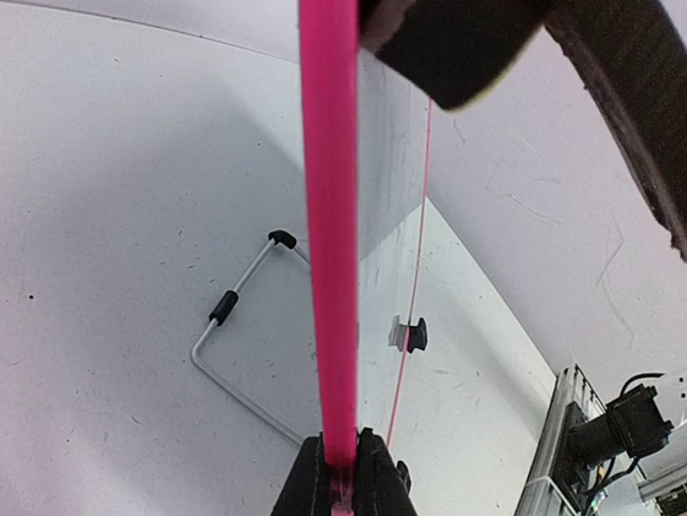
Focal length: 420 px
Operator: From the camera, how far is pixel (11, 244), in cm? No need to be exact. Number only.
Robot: 19
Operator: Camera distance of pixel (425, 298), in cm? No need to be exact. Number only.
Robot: 48
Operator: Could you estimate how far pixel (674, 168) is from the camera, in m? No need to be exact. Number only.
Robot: 0.03
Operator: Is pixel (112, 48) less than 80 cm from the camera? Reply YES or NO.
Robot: YES
